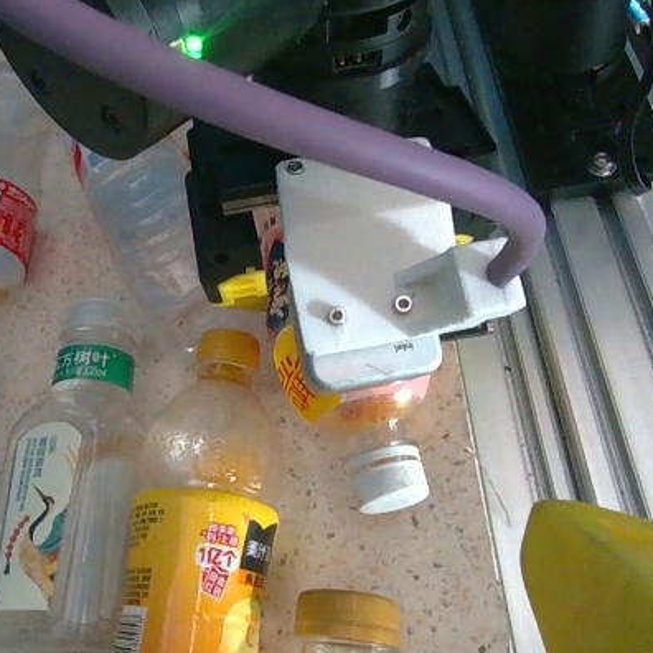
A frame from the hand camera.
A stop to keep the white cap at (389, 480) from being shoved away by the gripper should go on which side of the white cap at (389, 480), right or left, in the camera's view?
right
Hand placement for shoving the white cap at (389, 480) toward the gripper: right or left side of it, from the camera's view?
right
